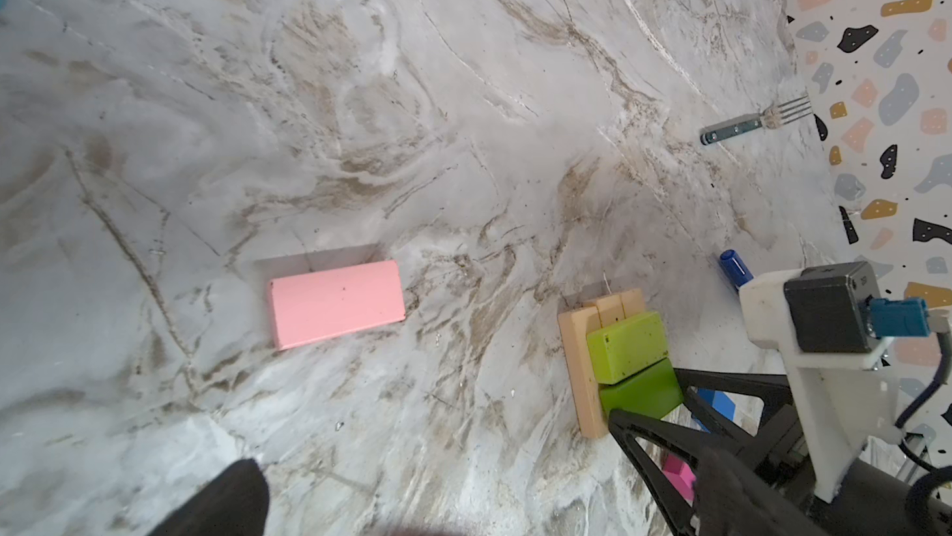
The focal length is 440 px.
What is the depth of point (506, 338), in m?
0.272
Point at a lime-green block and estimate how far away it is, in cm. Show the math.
Location: (628, 345)
Endpoints: (618, 322), (637, 371)
Span in the image = √((637 − 618)² + (371 − 322)²) = 53 px
Physical span ≈ 3.2 cm
Depth = focal length × physical span / span in the image = 440 × 3.2 / 53 = 26.6 cm
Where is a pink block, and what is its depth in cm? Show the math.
Location: (324, 304)
Endpoints: (273, 315), (402, 292)
Span in the image = √((402 − 273)² + (315 − 292)²) = 131 px
Physical span ≈ 5.9 cm
Depth = focal length × physical span / span in the image = 440 × 5.9 / 131 = 19.8 cm
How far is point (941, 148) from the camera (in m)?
0.570
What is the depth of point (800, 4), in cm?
66.4
